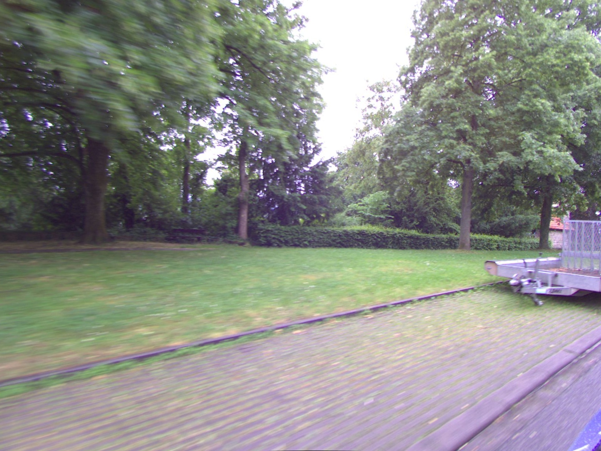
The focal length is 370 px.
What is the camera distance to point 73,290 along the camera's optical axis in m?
5.36

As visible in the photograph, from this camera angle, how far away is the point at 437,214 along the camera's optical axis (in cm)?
2964

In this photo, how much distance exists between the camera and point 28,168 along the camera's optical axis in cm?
1688

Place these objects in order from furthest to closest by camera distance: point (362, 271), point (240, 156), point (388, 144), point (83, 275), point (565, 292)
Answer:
point (240, 156) → point (388, 144) → point (362, 271) → point (565, 292) → point (83, 275)

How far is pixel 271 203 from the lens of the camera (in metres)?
20.2

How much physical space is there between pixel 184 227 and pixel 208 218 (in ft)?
5.57

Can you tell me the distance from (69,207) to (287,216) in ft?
33.7

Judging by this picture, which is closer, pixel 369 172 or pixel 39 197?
pixel 39 197

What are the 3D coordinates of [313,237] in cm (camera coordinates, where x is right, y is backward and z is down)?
(75, -1998, 63)

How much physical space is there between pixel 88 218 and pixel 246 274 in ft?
33.0

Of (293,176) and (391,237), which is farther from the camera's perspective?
(391,237)

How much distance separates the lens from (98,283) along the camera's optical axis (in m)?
5.94

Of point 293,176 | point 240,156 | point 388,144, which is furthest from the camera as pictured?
point 293,176

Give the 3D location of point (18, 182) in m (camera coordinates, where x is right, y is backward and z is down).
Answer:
(-13.44, -18.31, -1.98)

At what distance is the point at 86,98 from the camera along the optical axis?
11.8 feet

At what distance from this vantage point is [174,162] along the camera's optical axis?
77.5 feet

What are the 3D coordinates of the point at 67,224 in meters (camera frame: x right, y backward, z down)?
(-11.64, -19.13, -0.03)

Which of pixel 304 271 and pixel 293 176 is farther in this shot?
pixel 293 176

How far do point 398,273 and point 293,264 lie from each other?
97.6 inches

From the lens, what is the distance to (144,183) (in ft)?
55.7

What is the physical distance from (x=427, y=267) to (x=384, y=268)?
1.34m

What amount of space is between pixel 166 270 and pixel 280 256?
4148mm

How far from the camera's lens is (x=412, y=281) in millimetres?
7701
